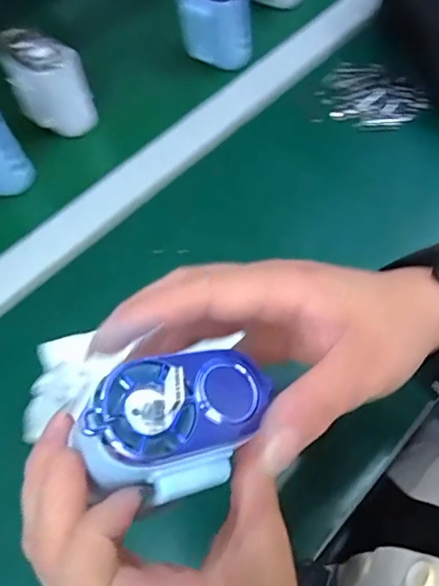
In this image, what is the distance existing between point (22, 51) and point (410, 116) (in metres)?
0.361

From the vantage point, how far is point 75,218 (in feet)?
1.534

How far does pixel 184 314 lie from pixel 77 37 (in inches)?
23.69

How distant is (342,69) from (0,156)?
342 mm

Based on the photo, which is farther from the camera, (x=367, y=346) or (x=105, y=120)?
(x=105, y=120)

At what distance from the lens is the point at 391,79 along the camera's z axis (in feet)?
1.558

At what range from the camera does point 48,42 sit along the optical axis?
437 millimetres

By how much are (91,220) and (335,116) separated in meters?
0.258

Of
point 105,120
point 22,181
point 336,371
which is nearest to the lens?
point 336,371

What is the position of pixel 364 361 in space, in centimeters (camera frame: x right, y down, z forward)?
(5.8, 2.7, 18.5)

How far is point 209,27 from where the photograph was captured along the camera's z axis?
18.61 inches

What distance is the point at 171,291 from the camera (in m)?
0.190

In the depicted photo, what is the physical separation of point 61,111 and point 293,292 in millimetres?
375

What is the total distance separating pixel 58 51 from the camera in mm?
440

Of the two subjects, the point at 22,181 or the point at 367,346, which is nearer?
the point at 367,346

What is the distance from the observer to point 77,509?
166 millimetres

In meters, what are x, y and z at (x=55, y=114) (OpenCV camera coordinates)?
(-0.154, -0.171, 0.476)

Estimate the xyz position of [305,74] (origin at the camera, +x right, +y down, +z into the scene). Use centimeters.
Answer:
(9.3, -23.1, 49.9)

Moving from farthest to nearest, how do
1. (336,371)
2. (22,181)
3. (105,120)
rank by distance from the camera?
(105,120) > (22,181) > (336,371)

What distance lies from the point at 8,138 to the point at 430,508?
427 millimetres

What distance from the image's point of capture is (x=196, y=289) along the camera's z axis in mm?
190

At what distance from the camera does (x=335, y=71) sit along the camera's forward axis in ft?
1.611
